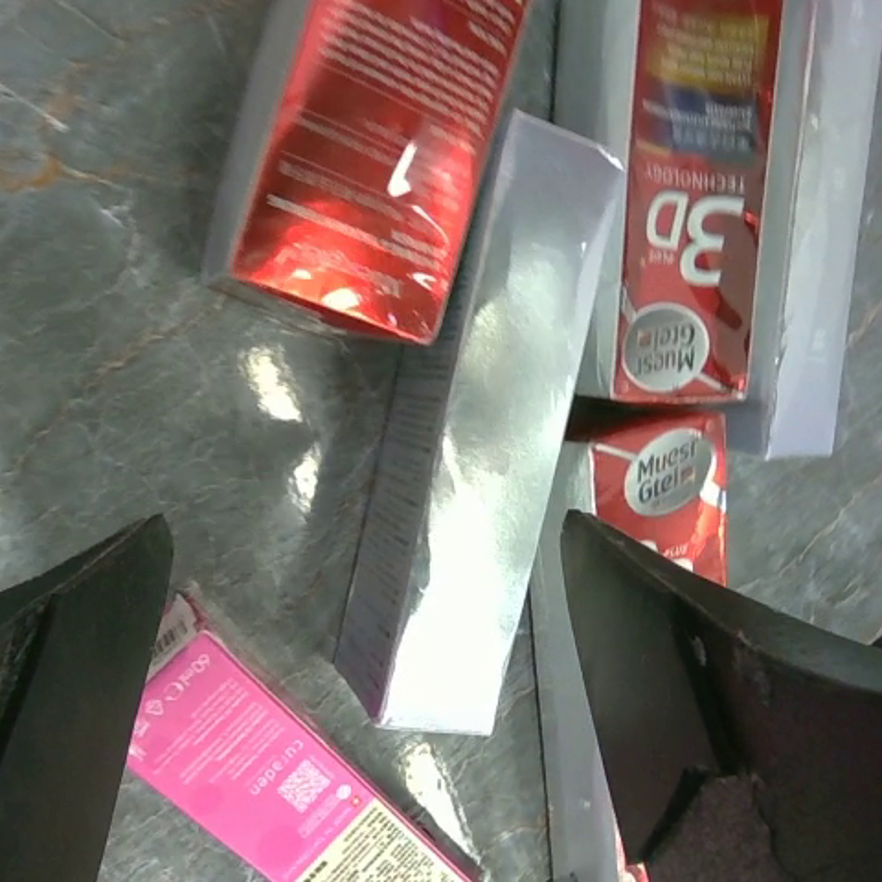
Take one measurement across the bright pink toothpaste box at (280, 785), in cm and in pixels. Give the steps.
Actual size ≈ 3.7 cm
Opposite edges: (225, 844), (324, 740)
Size in pixels = √((324 - 225)² + (844 - 740)²) = 144 px
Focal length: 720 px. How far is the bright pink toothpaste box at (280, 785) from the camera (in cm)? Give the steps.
Depth = focal length · actual size / size in pixels = 720 · 3.7 / 144 = 18.5 cm
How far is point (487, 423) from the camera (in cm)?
19.3
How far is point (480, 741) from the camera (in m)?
0.26
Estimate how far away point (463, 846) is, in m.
0.26
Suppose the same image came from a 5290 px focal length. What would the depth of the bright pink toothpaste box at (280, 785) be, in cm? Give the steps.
Depth = focal length · actual size / size in pixels = 5290 · 3.7 / 144 = 135.9 cm
